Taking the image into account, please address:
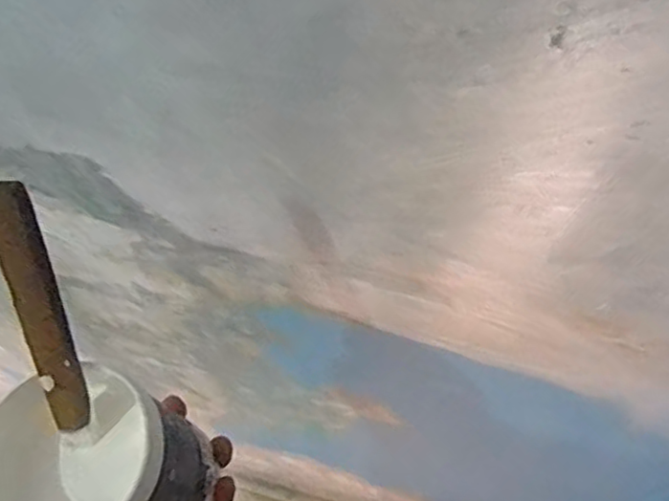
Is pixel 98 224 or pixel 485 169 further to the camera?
pixel 98 224

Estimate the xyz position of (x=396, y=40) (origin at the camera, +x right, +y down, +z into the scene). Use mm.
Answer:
(31, -105, 327)

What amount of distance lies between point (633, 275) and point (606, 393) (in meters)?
0.21

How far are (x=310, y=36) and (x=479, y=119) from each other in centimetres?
10.2

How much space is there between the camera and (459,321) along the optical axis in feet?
1.88

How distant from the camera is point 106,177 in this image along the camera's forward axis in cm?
52.6

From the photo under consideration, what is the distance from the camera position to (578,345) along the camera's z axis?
1.771ft

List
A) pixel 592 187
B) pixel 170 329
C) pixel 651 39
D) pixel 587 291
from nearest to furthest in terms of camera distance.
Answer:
pixel 651 39
pixel 592 187
pixel 587 291
pixel 170 329

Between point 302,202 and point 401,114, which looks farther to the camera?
point 302,202

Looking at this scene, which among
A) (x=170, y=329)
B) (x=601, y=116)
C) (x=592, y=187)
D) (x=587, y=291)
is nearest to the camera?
(x=601, y=116)

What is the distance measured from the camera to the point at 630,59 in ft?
0.98

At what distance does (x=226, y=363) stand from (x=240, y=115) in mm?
495

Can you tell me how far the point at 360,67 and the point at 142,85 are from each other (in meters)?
0.16

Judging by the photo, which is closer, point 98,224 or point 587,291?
point 587,291

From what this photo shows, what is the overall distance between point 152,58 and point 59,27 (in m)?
0.06

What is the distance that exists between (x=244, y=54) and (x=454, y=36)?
123 millimetres

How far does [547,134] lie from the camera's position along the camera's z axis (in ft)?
1.16

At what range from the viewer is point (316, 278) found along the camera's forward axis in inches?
22.42

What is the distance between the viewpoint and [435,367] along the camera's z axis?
681 millimetres

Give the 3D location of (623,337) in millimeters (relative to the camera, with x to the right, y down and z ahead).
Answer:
(227, 68, 508)

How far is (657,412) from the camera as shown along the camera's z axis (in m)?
0.61

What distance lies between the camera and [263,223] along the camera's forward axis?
0.52m

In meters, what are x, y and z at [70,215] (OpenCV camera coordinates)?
(-0.246, -0.033, 0.606)
